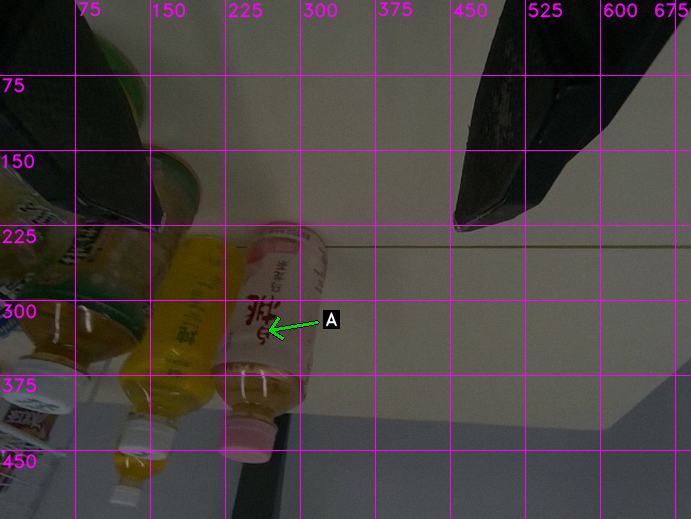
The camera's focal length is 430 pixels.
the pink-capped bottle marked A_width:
5.5 cm
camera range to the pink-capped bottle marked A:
25.7 cm
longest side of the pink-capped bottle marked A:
15.7 cm
